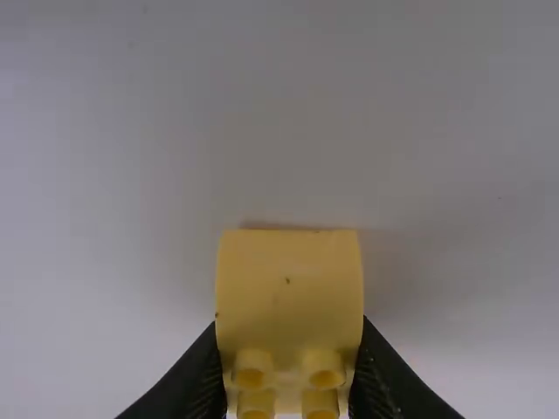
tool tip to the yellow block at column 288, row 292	2.9 centimeters
